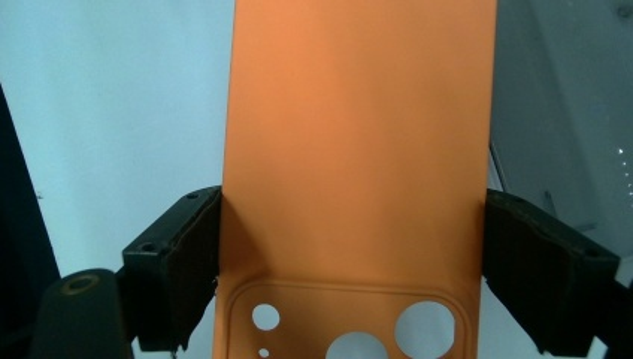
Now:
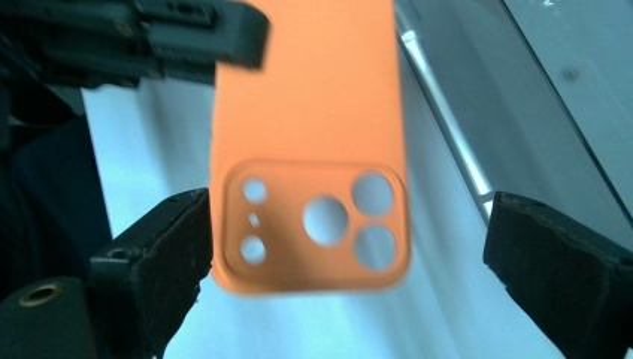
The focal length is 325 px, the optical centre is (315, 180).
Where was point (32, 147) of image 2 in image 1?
out of view
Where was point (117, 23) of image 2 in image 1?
moved
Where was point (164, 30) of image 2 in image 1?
moved
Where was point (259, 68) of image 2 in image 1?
moved
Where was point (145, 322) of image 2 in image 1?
on the gripper
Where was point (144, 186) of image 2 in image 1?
[75, 120]
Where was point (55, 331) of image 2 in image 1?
on the gripper
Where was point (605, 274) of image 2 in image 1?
on the gripper
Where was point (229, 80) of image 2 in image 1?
moved
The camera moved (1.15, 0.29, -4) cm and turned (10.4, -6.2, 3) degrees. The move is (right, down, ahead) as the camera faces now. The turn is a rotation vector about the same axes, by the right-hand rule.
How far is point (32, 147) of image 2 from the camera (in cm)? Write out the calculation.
In image 1: out of view, so can't triangulate
Depth ≈ 35.2 cm
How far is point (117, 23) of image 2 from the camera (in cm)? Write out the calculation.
In image 1: it moved, so can't triangulate
Depth ≈ 11.1 cm
